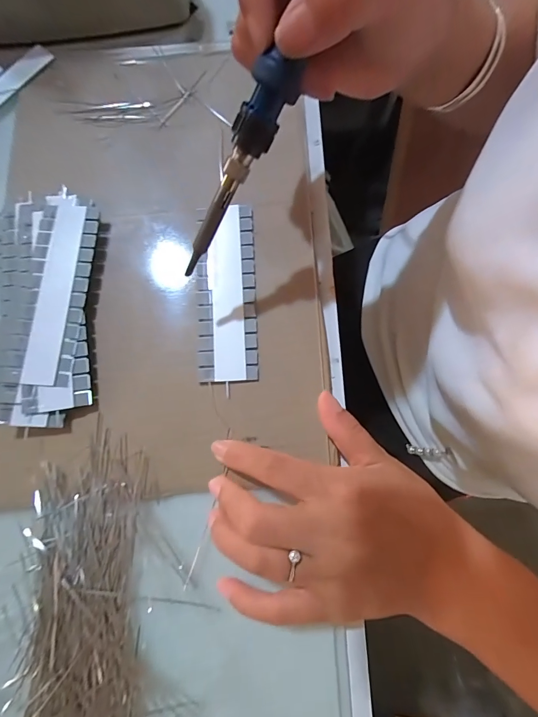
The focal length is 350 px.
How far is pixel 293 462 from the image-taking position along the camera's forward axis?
196mm

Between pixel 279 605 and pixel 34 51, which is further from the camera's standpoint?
pixel 34 51

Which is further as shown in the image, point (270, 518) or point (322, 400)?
point (322, 400)

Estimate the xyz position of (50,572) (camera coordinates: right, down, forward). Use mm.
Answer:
(-127, 124, 202)

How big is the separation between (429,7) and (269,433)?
0.223 meters

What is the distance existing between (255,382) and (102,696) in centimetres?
19.3

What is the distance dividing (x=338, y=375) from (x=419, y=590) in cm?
12.5

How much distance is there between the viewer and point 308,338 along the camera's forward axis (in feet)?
0.769

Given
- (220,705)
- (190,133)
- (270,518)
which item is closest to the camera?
(270,518)

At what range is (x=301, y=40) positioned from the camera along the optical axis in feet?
0.451

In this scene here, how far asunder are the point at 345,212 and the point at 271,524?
1.052 meters

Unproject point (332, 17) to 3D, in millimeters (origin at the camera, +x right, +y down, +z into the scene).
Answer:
(24, -127, 130)

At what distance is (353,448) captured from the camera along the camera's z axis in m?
0.207

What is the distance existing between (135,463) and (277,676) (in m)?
0.151

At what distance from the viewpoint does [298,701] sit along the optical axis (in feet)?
0.663

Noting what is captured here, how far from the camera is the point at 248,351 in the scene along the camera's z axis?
23.1 cm

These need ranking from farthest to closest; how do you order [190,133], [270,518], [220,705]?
[190,133]
[220,705]
[270,518]

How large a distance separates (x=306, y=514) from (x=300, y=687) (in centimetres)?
11.6

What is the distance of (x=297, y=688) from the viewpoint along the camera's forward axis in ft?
0.669

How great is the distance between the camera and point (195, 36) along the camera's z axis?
289 millimetres

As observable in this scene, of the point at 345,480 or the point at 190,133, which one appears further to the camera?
the point at 190,133

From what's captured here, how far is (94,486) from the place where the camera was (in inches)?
8.61

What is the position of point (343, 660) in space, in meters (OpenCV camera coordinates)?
(0.045, 0.182, 0.209)
